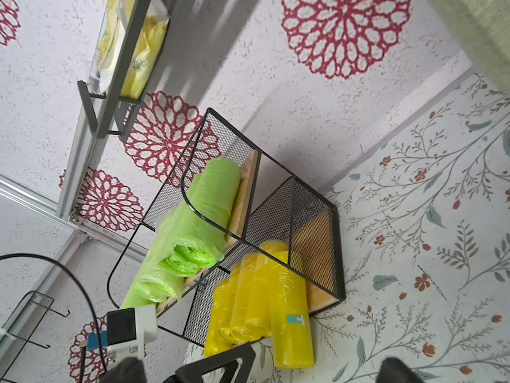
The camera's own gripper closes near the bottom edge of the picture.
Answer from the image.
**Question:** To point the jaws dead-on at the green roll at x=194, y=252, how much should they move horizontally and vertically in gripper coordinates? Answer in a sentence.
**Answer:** The in-plane displacement from the gripper axis to the green roll at x=194, y=252 amounts to 77 millimetres left and 92 millimetres down.

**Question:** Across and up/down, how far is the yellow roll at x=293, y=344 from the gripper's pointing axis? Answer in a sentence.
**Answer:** Move the gripper 39 millimetres right and 205 millimetres down.

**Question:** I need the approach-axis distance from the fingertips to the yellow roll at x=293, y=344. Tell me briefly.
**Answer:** About 186 millimetres.

